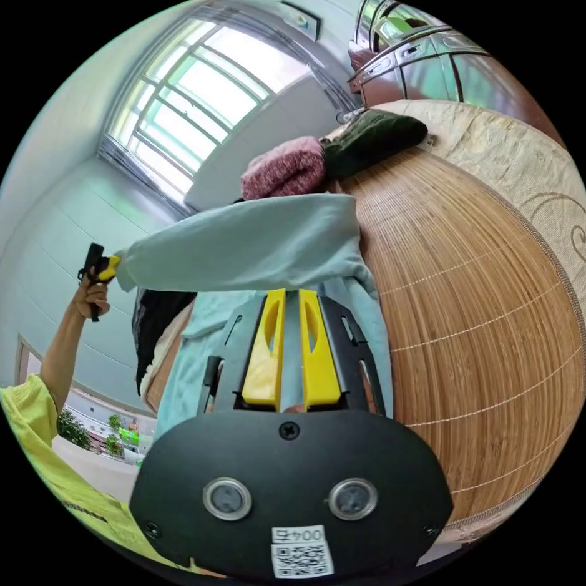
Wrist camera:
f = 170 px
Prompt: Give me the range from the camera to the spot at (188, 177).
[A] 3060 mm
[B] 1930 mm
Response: B

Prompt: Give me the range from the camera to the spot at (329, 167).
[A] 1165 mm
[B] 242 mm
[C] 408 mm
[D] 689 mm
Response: C

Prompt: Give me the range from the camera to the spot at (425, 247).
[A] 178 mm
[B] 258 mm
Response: A

